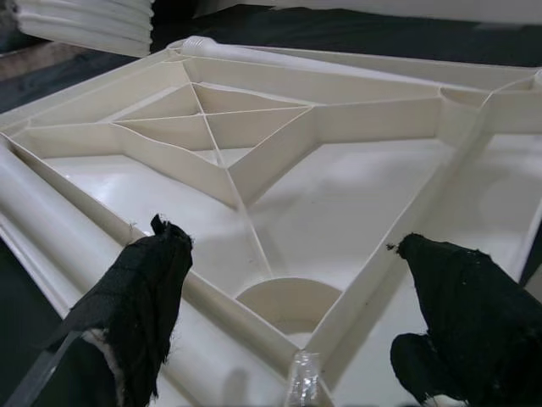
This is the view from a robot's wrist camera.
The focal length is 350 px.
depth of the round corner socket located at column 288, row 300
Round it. Around 15 cm
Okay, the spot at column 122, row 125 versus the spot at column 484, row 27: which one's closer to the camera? The spot at column 122, row 125
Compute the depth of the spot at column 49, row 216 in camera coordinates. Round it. Around 19 cm
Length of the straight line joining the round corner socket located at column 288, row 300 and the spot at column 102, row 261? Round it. Around 9 cm
